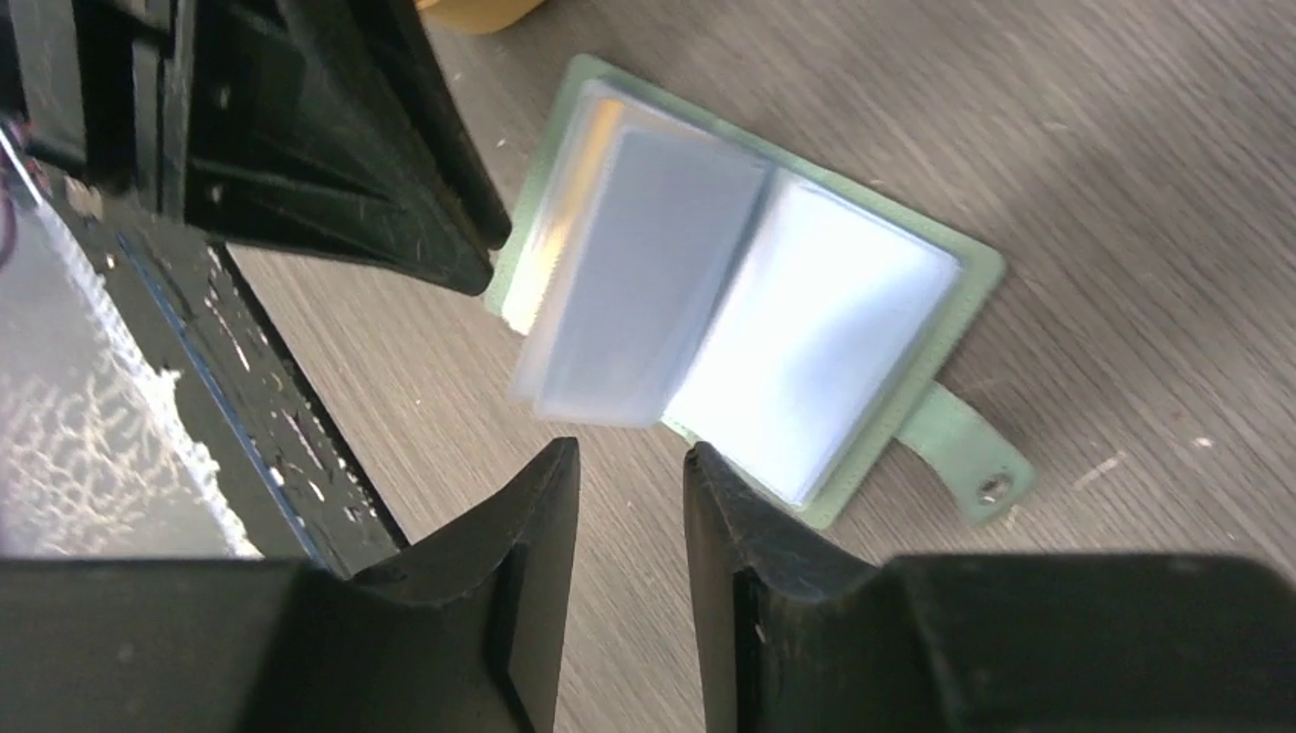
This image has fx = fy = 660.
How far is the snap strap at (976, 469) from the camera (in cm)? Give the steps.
Real size ≈ 4.0 cm
Opposite edges: (916, 409), (1011, 504)
Apparent size = sqrt((1011 - 916)^2 + (504 - 409)^2) = 134 px
Distance from the camera = focal length * real size / apparent size = 660 * 4.0 / 134 = 19.7 cm
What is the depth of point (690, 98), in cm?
22.4
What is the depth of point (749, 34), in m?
0.212
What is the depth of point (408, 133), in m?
0.161
